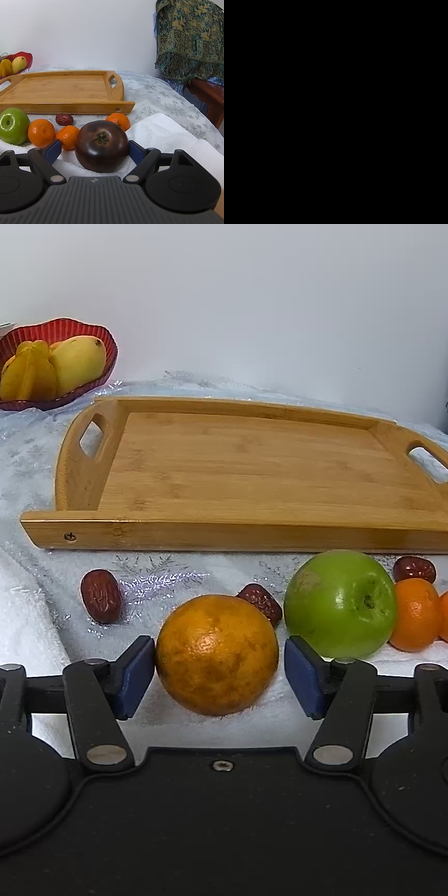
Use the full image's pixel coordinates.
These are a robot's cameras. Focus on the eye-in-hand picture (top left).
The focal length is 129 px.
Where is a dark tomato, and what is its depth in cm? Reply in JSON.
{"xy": [102, 146], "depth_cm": 12.9}
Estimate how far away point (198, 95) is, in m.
0.49
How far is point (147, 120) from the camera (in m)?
0.22
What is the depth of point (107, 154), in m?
0.12
